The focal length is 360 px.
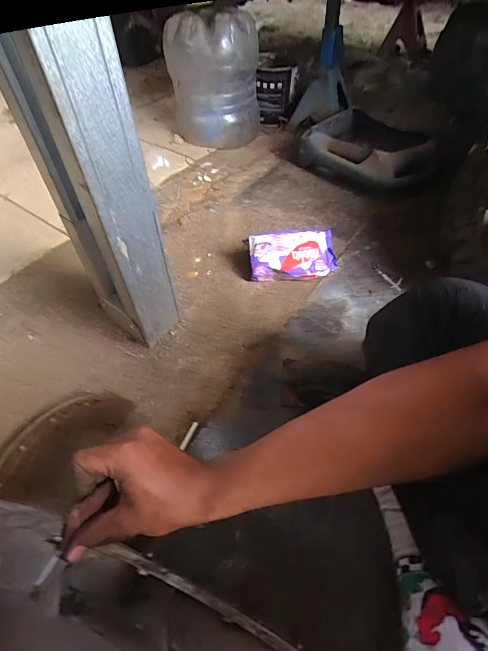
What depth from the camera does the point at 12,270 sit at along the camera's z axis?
69.1cm

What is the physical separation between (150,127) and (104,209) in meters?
0.763

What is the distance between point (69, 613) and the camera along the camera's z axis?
313 mm

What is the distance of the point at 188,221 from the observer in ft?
2.602

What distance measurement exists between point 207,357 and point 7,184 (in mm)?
708

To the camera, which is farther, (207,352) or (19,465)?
(207,352)

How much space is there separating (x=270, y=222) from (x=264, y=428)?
1.551 feet

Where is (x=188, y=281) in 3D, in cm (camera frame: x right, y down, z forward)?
(-10.5, -8.3, 67.8)

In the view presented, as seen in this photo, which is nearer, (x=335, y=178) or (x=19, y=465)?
(x=19, y=465)

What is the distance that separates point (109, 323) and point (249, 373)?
0.258m

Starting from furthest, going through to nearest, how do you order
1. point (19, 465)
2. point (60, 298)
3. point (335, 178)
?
point (335, 178)
point (60, 298)
point (19, 465)

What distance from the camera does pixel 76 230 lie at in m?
0.462

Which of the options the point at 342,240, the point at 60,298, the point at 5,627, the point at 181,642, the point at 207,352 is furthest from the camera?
the point at 342,240

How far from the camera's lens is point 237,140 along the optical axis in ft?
3.272

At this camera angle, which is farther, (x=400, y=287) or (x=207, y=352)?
(x=400, y=287)

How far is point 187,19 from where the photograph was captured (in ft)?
2.514

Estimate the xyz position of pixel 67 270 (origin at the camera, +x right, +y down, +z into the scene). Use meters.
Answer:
(-0.337, -0.105, 0.680)

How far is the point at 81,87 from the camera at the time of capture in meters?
0.304

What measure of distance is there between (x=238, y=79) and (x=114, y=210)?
0.639 metres

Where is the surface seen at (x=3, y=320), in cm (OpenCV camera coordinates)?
(-42.1, -0.9, 62.8)

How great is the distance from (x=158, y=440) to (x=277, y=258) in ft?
1.354

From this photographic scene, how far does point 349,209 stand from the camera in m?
0.812

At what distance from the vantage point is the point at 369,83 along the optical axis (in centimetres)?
115.4
